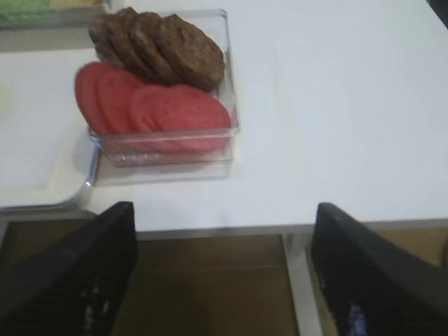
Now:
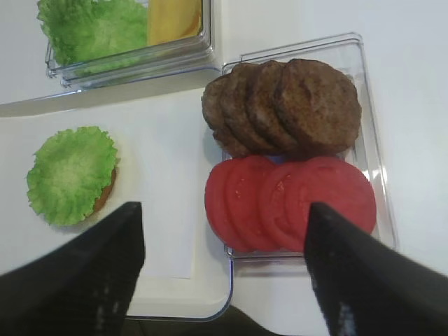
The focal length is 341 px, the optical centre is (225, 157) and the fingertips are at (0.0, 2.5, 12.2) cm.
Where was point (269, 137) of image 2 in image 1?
[146, 57]
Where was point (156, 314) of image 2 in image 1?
out of view
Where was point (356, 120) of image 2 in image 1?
[220, 69]
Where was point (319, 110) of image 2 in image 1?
[190, 50]
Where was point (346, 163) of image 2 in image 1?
[209, 94]
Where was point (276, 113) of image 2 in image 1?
[154, 40]
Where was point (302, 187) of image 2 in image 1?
[169, 100]
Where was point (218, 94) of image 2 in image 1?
[105, 18]
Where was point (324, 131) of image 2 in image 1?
[193, 63]
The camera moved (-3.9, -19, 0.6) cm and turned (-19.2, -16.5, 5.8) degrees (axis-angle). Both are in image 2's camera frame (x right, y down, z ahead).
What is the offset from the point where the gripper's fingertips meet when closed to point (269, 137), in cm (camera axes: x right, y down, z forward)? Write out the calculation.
Match in image 1: (146, 57)
Lens distortion: small
With the camera's turn undone = (146, 57) rotated by (19.2, 16.5, -5.8) degrees = (224, -76)
Shift in y = -76 - 137 = -213 px
Pixels from centre = -76 - 157 = -233 px
Depth = (focal length * move down - pixels from centre * move ahead) / shift = (341 * (-19) - (-233) * 0.6) / (-213) = (-6479 - (-139.8)) / (-213) = -6339.2 / (-213) = 29.8 cm
Right of the camera = (x - centre x) * depth / focal length = (269 - 225) * 29.8 / 341 = 3.8 cm
Down from the camera = (y - centre y) * depth / focal length = (137 - 157) * 29.8 / 341 = -1.7 cm
Offset = (right, down, depth) - fingertips = (3.8, -1.7, 29.8) - (0.0, 2.5, 12.2) = (3.8, -4.2, 17.6) cm
If I closed now, would that point be between the fingertips? no
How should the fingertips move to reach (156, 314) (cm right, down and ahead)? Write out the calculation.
Match in image 1: out of view, so can't triangulate
Depth by eye: about 31.9 cm
Right of the camera = (x - centre x) * depth / focal length = (156 - 225) * 31.9 / 341 = -6.5 cm
Down from the camera = (y - centre y) * depth / focal length = (314 - 157) * 31.9 / 341 = 14.7 cm
Offset = (right, down, depth) - fingertips = (-6.5, 14.7, 31.9) - (0.0, 2.5, 12.2) = (-6.5, 12.2, 19.7) cm
If I closed now, would that point be between the fingertips? no
